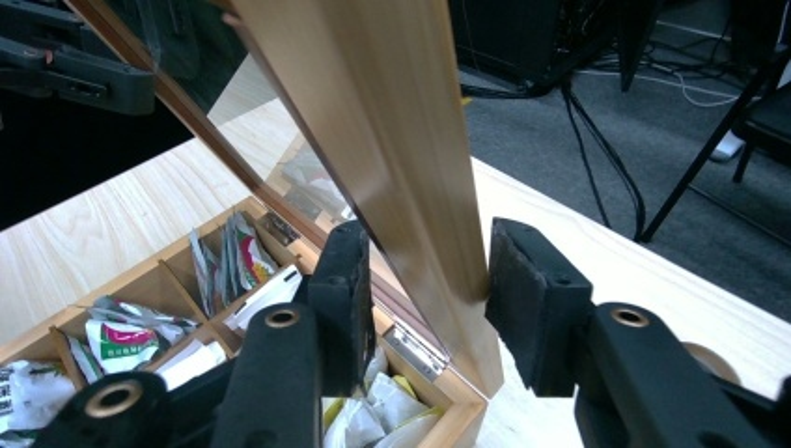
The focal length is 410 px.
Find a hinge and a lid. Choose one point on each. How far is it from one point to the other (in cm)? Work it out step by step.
Hinge: at (405, 344), depth ≈ 23.0 cm
Lid: at (353, 56), depth ≈ 4.8 cm
Offset in the image plane ≈ 8.9 cm
Depth offset = 23.0 - 4.8 = 18.2 cm
Total distance = sqrt(offset in the image plane^2 + depth offset^2) = sqrt(8.9^2 + 18.2^2) = 20.3 cm
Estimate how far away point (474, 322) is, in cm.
11.8
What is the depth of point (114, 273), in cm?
37.1
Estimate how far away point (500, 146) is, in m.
1.449
